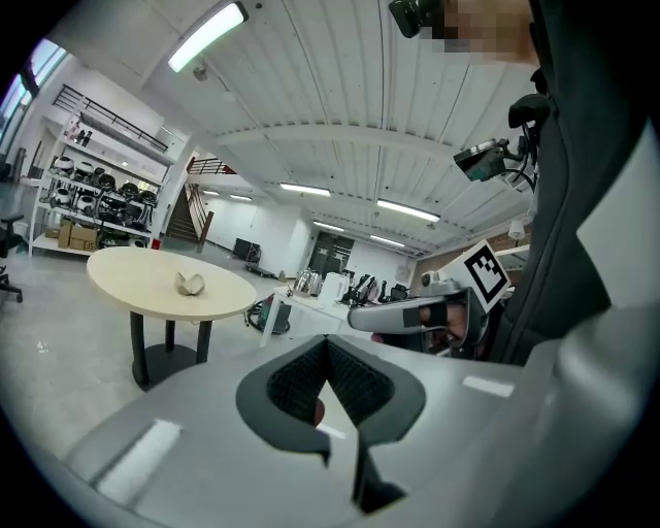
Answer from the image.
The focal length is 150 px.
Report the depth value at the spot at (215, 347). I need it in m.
Depth: 1.16 m.

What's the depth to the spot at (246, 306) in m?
The depth is 0.70 m.

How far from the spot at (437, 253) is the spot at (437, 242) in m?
Somewhere around 0.41 m.

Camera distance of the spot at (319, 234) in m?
That's 5.74 m.

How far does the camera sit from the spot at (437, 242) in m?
Around 4.48 m.

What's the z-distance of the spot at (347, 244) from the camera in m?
Somewhere near 5.52 m.

